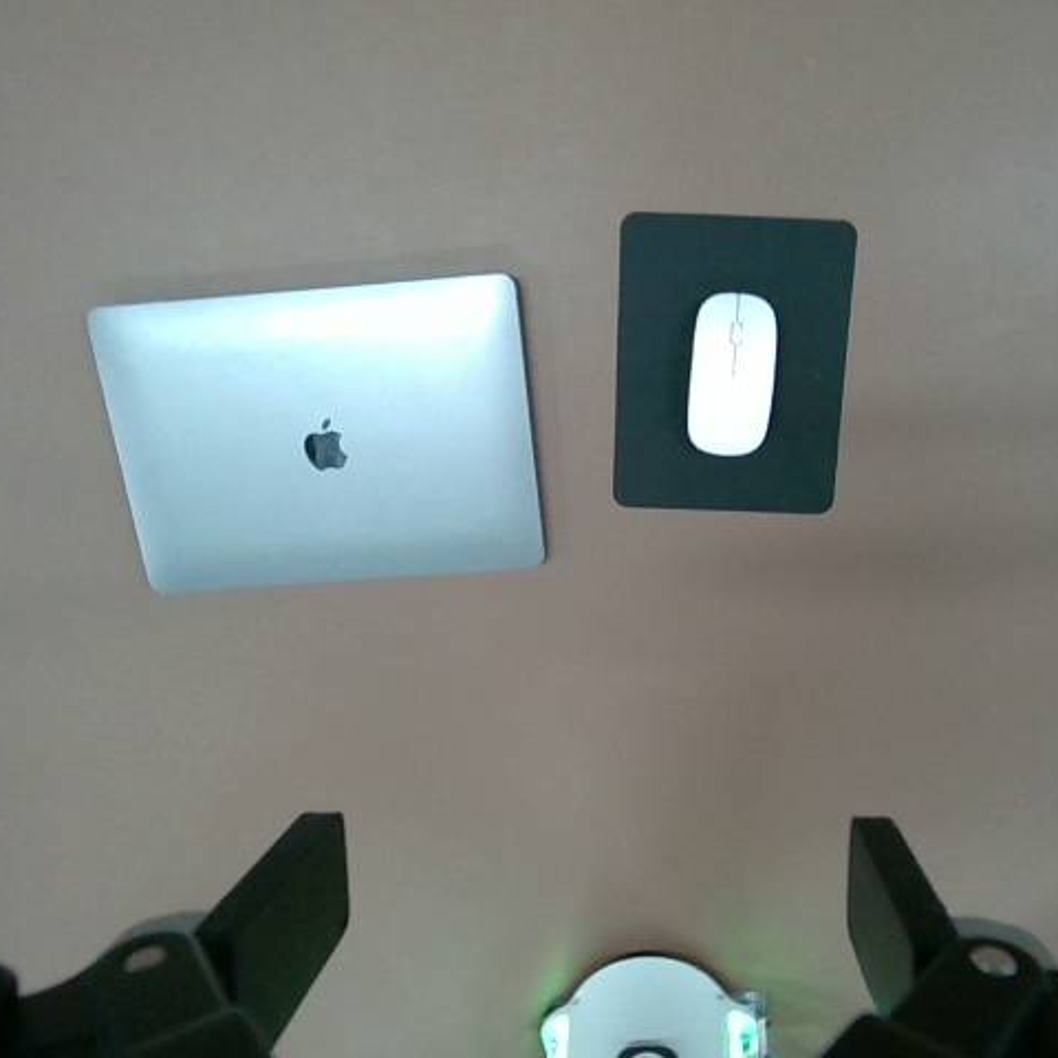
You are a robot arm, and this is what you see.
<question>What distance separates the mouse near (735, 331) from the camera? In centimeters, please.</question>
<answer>59.0cm</answer>
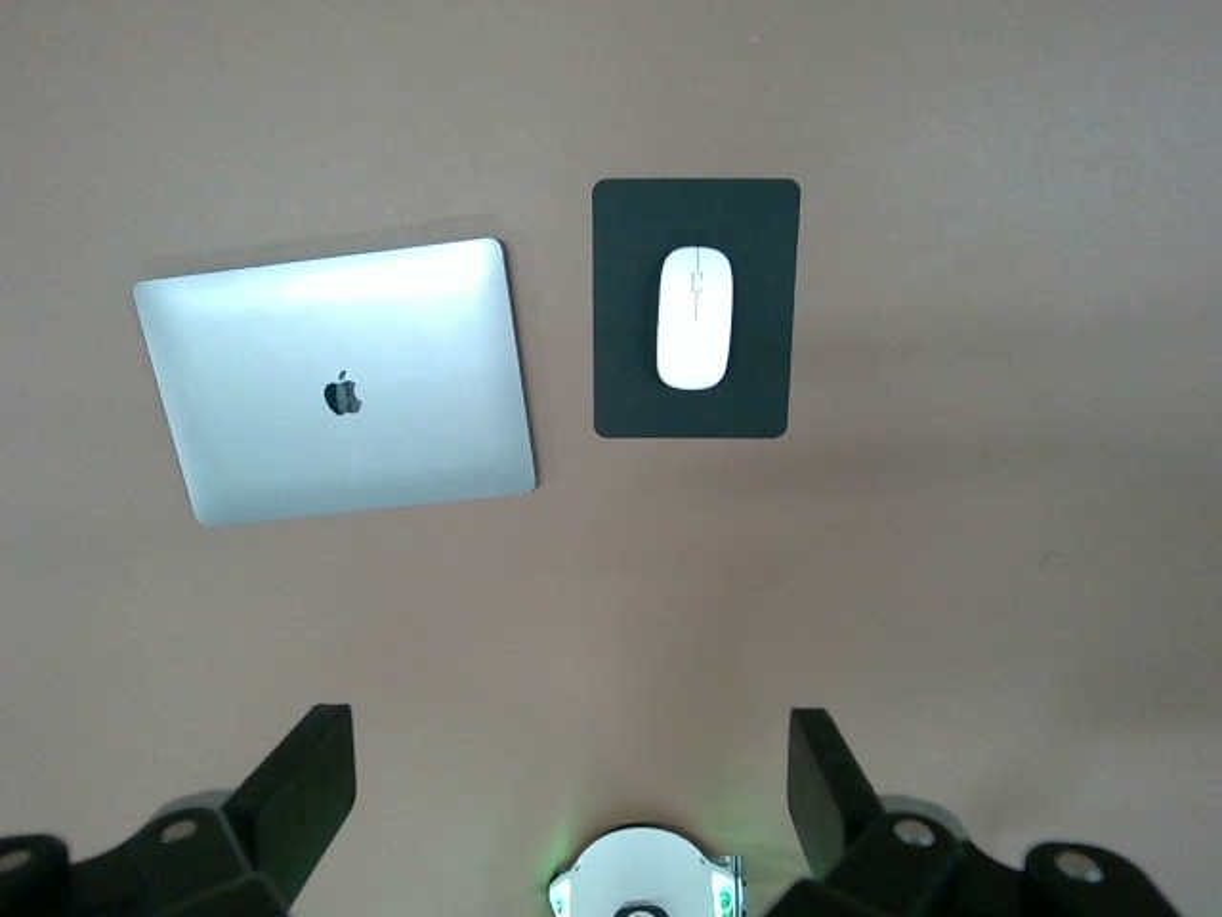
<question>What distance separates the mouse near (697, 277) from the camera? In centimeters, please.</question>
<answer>58.1cm</answer>
